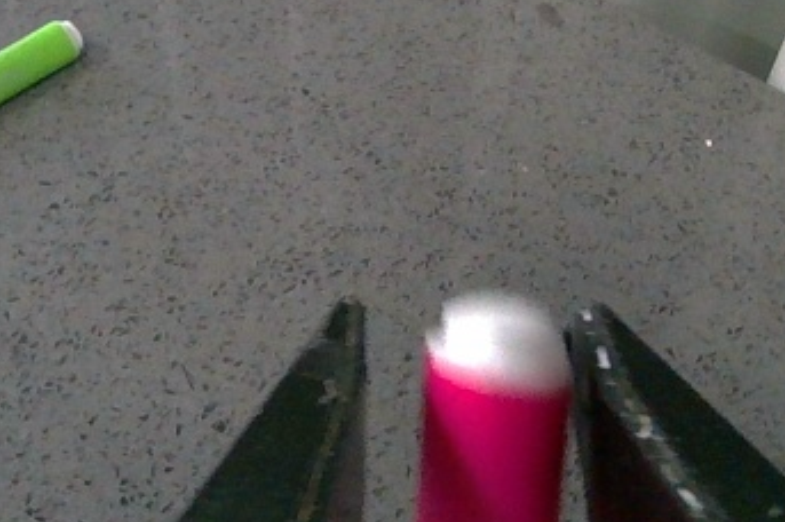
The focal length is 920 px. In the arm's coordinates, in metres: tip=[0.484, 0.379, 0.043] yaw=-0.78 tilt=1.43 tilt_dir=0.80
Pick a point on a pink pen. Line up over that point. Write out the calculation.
Pink pen: pixel (495, 429)
Where the gripper would land: (447, 330)
Gap right in the image ≈ 0.004 m
Gap up in the image ≈ -0.016 m
Image right, in the arm's axes = (cos(yaw), sin(yaw)) = (cos(-0.78), sin(-0.78)) = (0.711, -0.703)
Image up, in the arm's axes = (-sin(yaw), cos(yaw)) = (0.703, 0.711)
Move = gap right × image right + gap up × image up = 0.004 × (0.711, -0.703) + (-0.016) × (0.703, 0.711) = (-0.008, -0.014) m
New position = tip + move = (0.484, 0.379) + (-0.008, -0.014) = (0.476, 0.365) m
Distance to move = √((-0.008)² + (-0.014)²) = 0.016 m
Lined up before moving (within 0.02 m)? 0.016 < 0.02, so yes
